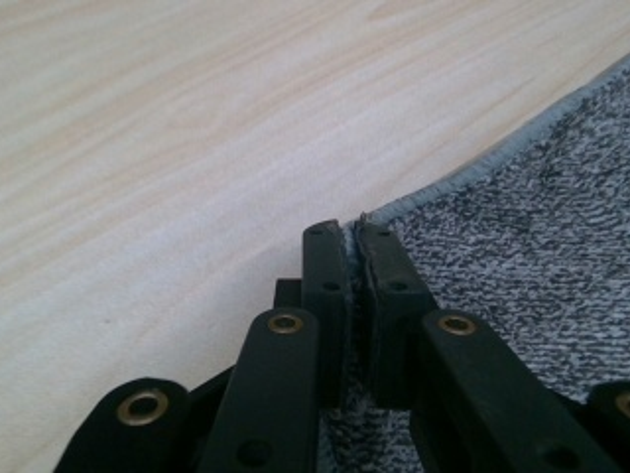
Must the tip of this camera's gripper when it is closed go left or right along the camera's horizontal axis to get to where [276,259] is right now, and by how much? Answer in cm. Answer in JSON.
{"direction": "left", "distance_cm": 2.0}

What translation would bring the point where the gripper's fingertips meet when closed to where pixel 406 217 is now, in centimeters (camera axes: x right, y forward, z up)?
(1.6, 0.5, 1.2)

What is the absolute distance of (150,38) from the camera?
15.7 cm

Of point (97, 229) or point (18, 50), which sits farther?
point (18, 50)

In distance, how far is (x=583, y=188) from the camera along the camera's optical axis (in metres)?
0.126

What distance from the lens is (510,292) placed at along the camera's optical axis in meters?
0.104

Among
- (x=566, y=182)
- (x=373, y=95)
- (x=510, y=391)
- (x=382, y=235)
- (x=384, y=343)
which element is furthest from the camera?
(x=373, y=95)

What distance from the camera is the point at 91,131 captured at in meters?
0.141

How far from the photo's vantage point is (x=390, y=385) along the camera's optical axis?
0.264 feet

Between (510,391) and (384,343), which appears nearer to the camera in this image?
(510,391)

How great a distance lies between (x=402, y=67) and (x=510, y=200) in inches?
2.59

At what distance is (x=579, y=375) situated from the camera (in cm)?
9.5

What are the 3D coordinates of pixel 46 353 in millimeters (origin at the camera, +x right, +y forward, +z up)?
(-73, 114, -32)

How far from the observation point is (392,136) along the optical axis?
0.144 metres

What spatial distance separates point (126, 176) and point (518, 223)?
0.118 meters

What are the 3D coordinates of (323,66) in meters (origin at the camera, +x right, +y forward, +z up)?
(0.003, 0.155, 0.062)

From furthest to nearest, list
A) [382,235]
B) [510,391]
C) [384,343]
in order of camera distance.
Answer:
[382,235]
[384,343]
[510,391]

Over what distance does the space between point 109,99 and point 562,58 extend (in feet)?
0.545

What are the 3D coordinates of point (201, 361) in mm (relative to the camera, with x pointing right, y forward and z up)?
(-31, 115, -34)

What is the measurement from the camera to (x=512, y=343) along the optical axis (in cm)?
9.8

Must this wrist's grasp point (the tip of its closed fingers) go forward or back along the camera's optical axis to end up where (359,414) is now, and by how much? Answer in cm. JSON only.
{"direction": "back", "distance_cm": 2.2}

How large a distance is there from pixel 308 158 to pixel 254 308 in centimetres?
5.2

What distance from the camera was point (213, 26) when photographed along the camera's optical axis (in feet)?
0.526

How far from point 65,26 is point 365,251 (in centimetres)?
14.9

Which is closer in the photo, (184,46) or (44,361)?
(44,361)

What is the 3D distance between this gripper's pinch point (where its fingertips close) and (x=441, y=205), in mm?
32

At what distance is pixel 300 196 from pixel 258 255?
0.076 ft
